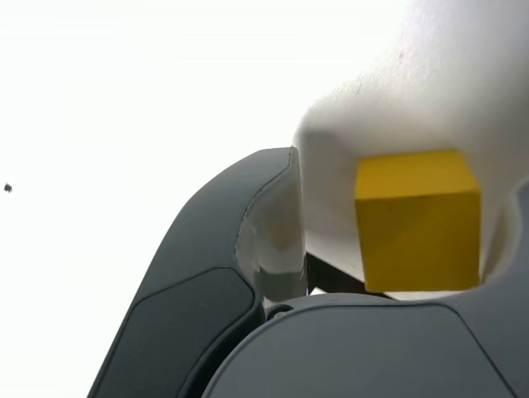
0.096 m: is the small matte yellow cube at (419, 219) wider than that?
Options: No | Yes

No

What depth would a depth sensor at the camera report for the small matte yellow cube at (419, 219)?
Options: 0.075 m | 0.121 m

0.121 m

